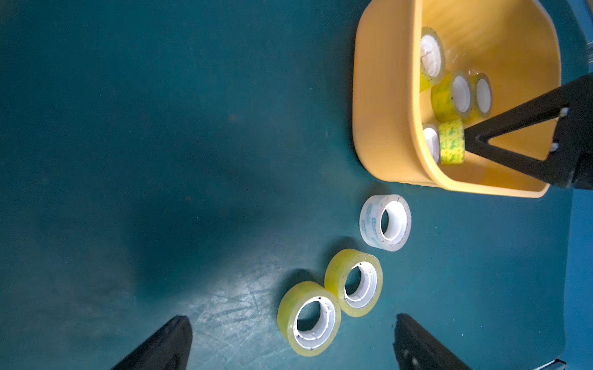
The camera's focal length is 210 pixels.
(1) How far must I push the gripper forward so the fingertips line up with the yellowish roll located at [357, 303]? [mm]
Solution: Around 49 millimetres
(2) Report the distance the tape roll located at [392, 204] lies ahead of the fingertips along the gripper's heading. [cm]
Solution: Around 9.7 centimetres
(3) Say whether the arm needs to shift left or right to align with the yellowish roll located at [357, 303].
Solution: Right
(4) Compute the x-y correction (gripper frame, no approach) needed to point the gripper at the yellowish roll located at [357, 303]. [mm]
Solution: 51 millimetres to the right; 57 millimetres down
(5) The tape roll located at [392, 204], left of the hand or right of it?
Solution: Right
